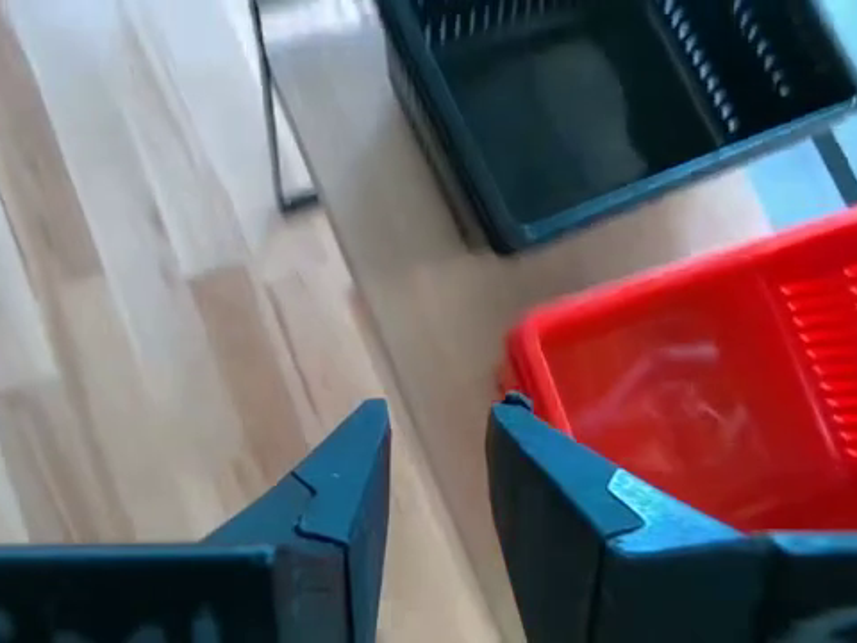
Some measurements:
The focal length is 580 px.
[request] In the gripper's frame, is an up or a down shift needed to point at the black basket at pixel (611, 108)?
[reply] up
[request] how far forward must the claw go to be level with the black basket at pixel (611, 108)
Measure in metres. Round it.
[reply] 0.19
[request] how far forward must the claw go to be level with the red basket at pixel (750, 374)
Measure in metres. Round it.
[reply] 0.13
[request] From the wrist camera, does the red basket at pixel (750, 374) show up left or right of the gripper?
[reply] right
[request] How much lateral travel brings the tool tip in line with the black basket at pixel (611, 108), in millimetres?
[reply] right by 91
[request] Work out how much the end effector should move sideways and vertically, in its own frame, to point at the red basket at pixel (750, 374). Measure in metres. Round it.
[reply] right by 0.14, down by 0.05
